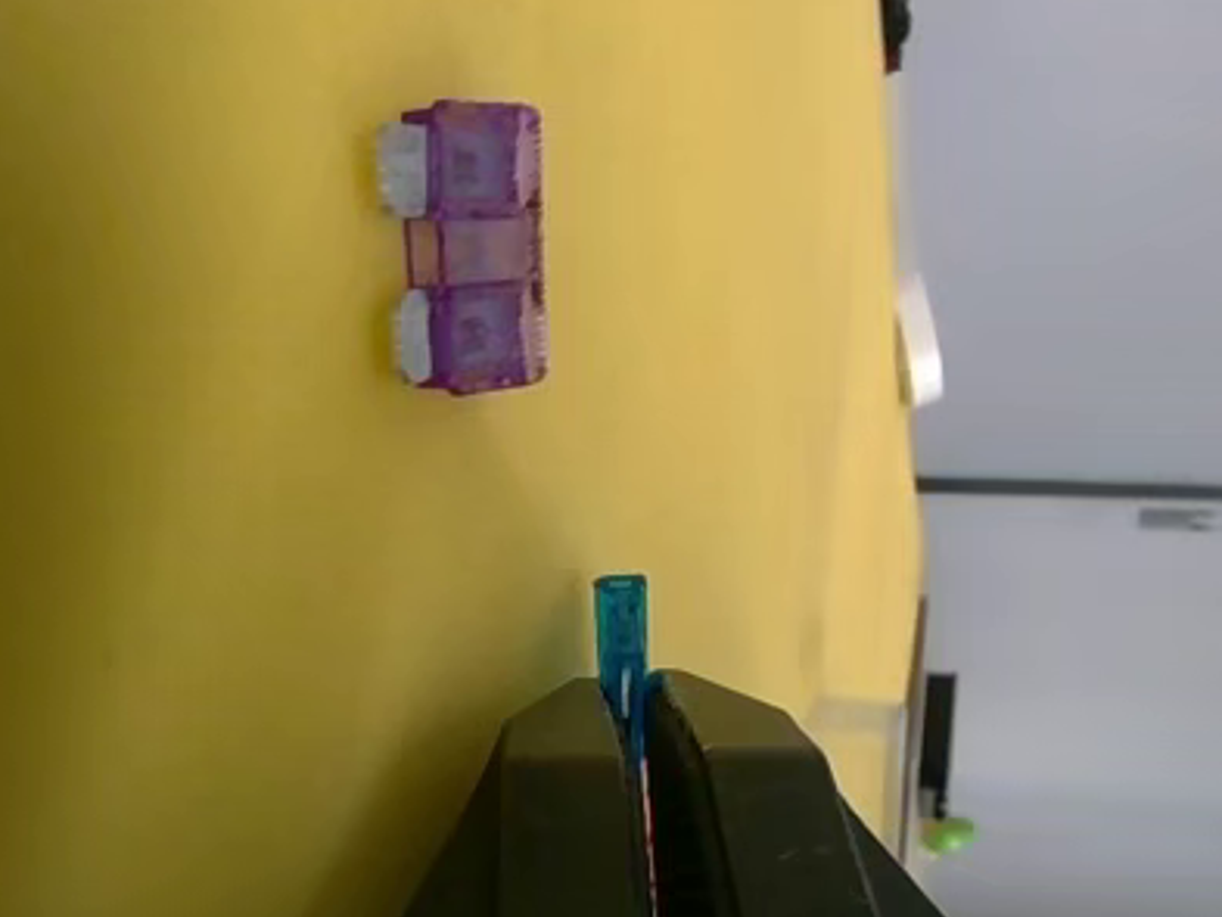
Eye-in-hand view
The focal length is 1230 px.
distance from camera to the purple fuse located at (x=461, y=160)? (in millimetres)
83 mm
